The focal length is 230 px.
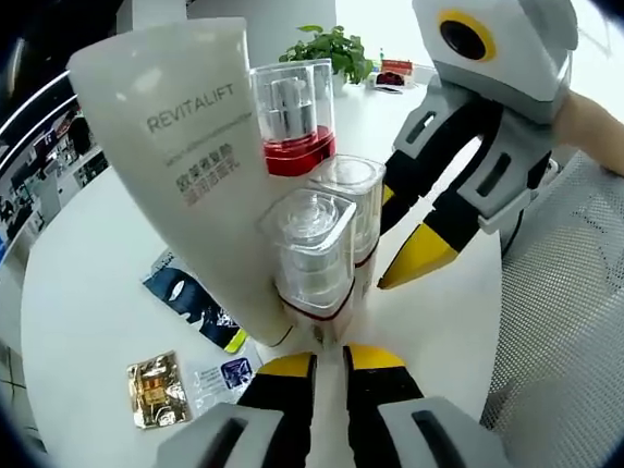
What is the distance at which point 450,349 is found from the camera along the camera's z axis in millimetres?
136

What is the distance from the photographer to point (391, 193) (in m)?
0.127

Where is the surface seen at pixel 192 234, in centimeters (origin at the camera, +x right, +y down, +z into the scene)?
(-3.5, 0.0, 6.1)

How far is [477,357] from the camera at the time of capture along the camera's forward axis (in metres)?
0.125

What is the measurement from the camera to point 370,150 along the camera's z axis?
38.0 cm

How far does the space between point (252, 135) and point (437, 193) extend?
0.278 m

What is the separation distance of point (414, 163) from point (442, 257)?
0.183ft

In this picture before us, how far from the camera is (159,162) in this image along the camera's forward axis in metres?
0.046

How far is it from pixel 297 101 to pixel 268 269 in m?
0.072

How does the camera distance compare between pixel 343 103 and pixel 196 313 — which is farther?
pixel 343 103

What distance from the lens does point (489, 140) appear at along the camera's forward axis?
87 mm

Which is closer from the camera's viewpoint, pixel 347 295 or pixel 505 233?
pixel 347 295

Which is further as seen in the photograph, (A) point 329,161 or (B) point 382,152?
(B) point 382,152

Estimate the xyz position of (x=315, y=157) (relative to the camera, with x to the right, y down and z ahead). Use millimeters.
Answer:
(1, -34, 98)

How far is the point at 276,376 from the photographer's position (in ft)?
0.251

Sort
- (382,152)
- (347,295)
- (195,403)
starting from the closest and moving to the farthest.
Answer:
(347,295) → (195,403) → (382,152)

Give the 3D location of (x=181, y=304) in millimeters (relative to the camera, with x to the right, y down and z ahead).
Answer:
(-125, 65, 186)

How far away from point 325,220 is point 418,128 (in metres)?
0.098

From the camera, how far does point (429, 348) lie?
0.141 meters

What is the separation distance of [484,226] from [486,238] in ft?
0.564

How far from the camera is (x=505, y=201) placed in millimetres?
77

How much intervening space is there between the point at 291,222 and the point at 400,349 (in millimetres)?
135

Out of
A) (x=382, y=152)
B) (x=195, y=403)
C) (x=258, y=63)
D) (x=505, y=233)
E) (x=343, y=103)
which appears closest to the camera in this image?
(x=195, y=403)
